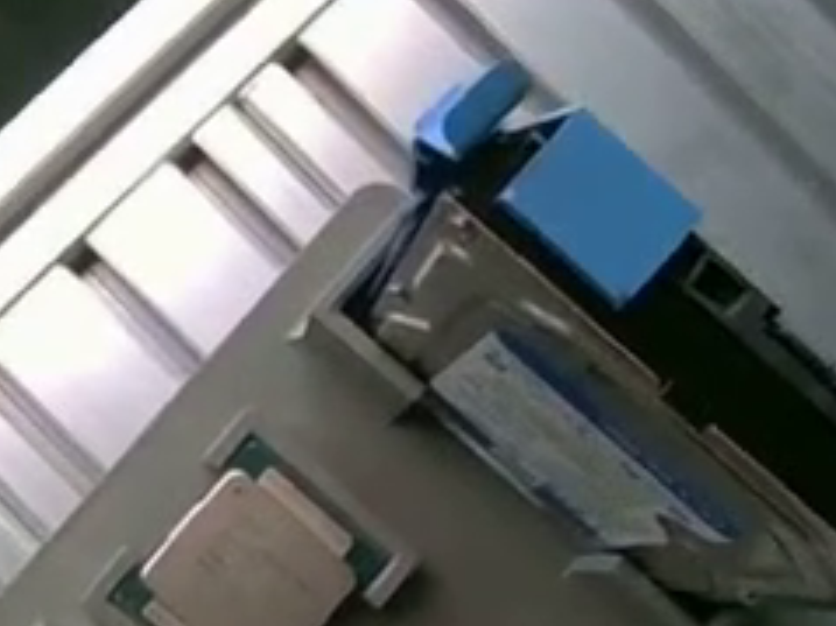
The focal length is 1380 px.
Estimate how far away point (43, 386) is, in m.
0.366
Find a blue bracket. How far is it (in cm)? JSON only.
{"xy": [596, 218], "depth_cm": 21.1}
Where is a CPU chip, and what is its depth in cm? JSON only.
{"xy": [260, 575], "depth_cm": 34.2}
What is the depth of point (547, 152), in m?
0.212
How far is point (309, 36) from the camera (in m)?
0.376
